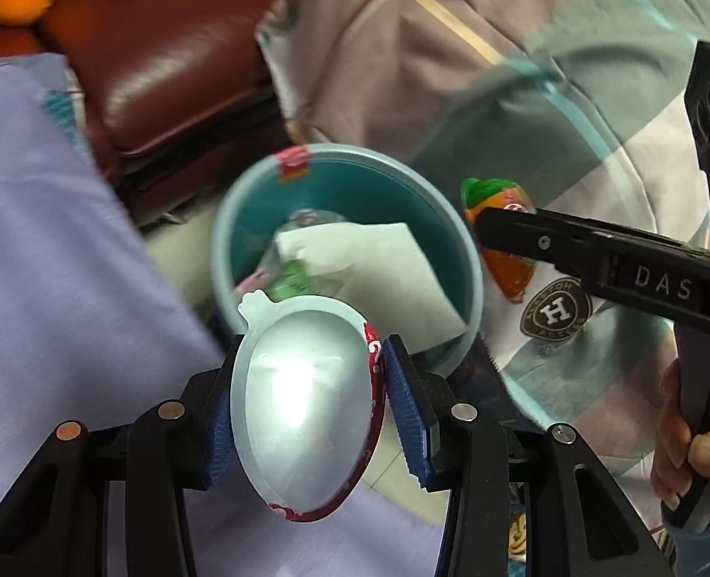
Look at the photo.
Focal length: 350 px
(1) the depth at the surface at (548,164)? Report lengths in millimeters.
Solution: 264 mm.
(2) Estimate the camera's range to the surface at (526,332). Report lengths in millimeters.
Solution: 336 mm.
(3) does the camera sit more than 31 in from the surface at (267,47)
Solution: No.
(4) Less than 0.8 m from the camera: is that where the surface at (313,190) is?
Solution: Yes.
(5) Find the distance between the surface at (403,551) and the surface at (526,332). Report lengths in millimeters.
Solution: 240 mm.
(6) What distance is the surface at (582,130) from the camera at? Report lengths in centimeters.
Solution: 23.2 cm.
